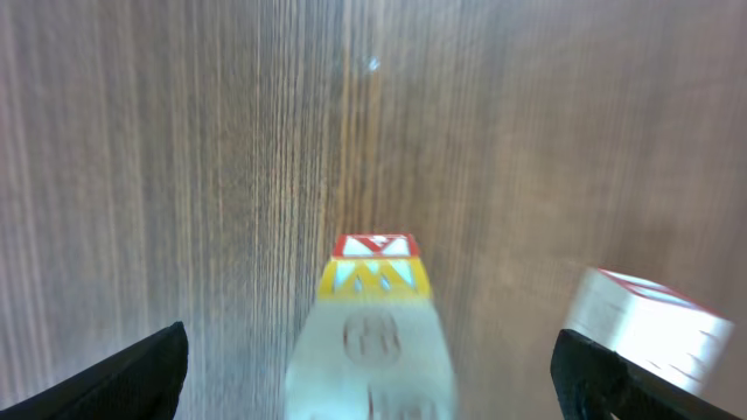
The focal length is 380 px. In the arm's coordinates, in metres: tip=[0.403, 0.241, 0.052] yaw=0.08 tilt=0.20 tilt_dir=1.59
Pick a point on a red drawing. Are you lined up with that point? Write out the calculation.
Red drawing: pixel (356, 245)
Where the gripper would land: (368, 258)
Error right in the image ≈ -0.005 m
Error up in the image ≈ 0.013 m
Image right, in the arm's axes = (cos(yaw), sin(yaw)) = (cos(0.08), sin(0.08)) = (0.997, 0.080)
Image up, in the arm's axes = (-sin(yaw), cos(yaw)) = (-0.080, 0.997)
Move = error right × image right + error up × image up = -0.005 × (0.997, 0.080) + 0.013 × (-0.080, 0.997) = (-0.006, 0.013) m
Goal = tip + move = (0.403, 0.241) + (-0.006, 0.013) = (0.397, 0.254) m
Length of the move = √((-0.006)² + 0.013²) = 0.014 m
Lined up (within 0.02 m)? 0.014 < 0.02, so yes
